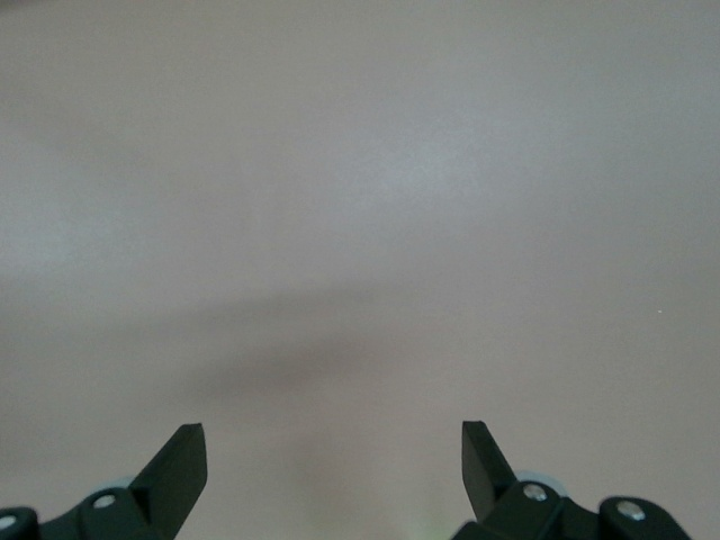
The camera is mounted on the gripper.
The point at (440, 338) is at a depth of 64cm.
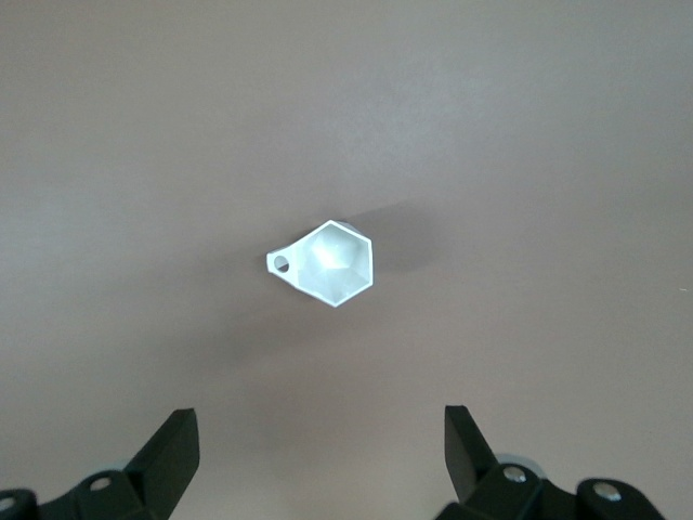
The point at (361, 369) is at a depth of 54cm.
